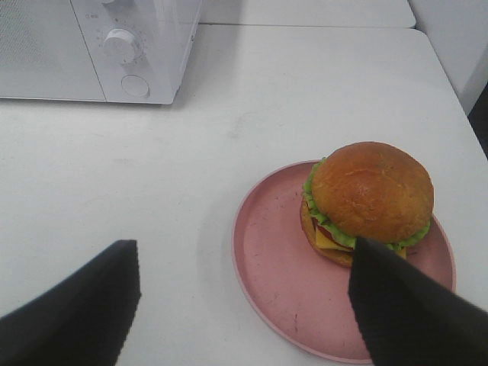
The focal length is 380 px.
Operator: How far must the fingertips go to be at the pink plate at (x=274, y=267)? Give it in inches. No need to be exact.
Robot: 11 inches
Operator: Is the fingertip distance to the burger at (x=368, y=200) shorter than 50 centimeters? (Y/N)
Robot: Y
